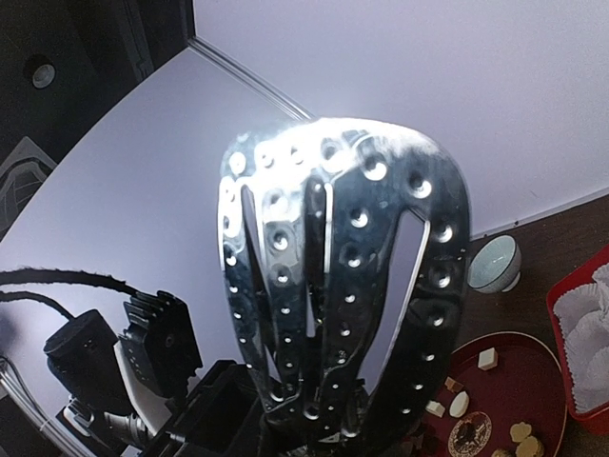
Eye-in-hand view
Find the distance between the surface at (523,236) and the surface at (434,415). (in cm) About 36.8 cm, straight-line.
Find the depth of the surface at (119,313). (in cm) Close to 61.7 cm.
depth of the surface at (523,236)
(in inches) It's roughly 20.8 in from the lens.
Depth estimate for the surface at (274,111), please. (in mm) It's roughly 809 mm from the lens.
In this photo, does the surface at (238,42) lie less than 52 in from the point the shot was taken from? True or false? True
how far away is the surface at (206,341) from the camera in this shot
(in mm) I'd estimate 641 mm.
